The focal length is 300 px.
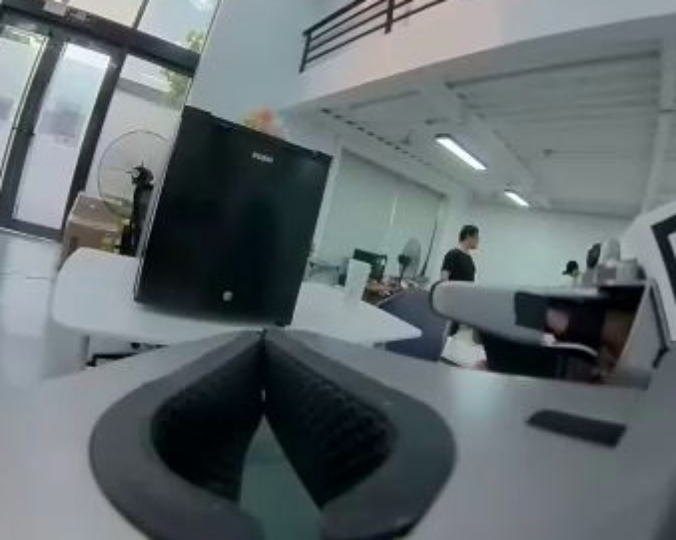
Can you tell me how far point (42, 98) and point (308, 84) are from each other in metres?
3.335

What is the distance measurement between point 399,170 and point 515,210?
9.334 feet

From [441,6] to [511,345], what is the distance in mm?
3025

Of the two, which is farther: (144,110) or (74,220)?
(144,110)

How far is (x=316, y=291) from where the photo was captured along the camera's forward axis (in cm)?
142.8

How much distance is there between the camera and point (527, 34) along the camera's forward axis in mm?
1503

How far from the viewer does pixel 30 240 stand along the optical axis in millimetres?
2327

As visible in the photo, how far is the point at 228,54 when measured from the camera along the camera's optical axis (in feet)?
9.981

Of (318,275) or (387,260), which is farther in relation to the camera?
(387,260)

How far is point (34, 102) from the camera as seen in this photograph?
189.1 cm

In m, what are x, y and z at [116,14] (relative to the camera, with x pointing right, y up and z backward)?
(-2.563, 2.982, -2.080)

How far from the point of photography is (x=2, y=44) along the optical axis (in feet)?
4.438

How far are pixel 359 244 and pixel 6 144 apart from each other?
17.577 feet

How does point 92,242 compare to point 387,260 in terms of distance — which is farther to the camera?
point 387,260

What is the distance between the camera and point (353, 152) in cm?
468.6

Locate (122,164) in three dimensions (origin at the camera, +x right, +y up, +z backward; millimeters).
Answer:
(-2384, 1093, -2638)

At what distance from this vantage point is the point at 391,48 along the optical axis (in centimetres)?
238.2

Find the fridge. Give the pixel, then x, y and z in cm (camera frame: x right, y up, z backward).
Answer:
[224,230], at (-27.0, 8.9, -68.3)
